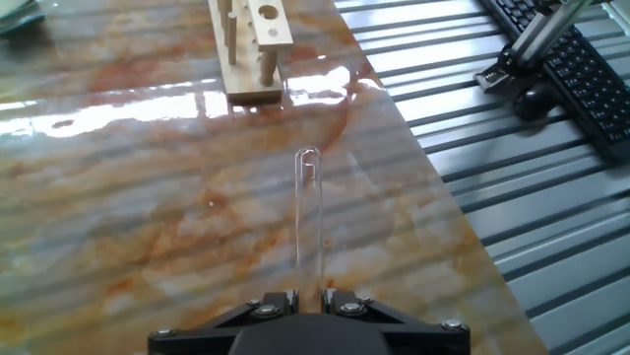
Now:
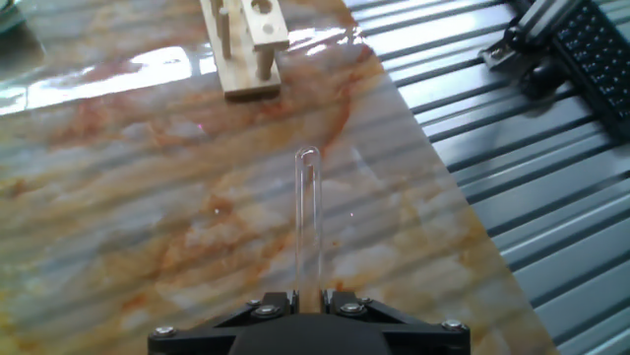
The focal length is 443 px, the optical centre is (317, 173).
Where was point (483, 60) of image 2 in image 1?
[478, 83]
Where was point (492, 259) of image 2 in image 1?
[486, 267]
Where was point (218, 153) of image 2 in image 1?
[216, 150]
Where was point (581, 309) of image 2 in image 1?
[577, 322]
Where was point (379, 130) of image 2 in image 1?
[375, 139]
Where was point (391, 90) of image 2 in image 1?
[388, 103]
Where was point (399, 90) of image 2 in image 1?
[395, 104]
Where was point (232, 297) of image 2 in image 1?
[221, 287]
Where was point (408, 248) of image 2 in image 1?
[401, 251]
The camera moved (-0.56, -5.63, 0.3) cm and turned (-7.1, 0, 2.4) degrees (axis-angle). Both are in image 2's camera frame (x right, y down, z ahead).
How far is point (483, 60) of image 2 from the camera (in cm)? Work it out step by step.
Same point in image 1: (478, 83)
Lens distortion: small
With the camera's turn undone = (478, 83) rotated by (7.1, 0, -2.4) degrees = (478, 17)
Disparity in y = 17 - 60 = -43 px
Pixels from centre = 17 - 173 = -156 px
Depth = (focal length * move down - pixels from centre * move ahead) / disparity = (443 * (-5.63) - (-156) * 0.3) / (-43) = (-2494.09 - (-46.8)) / (-43) = -2447.29 / (-43) = 56.9 cm
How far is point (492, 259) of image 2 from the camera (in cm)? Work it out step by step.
Same point in image 1: (486, 267)
Lens distortion: small
With the camera's turn undone = (486, 267) rotated by (7.1, 0, -2.4) degrees = (486, 204)
Disparity in y = 204 - 259 = -55 px
Pixels from centre = 204 - 173 = 31 px
Depth = (focal length * move down - pixels from centre * move ahead) / disparity = (443 * (-5.63) - 31 * 0.3) / (-55) = (-2494.09 - 9.3) / (-55) = -2503.39 / (-55) = 45.5 cm
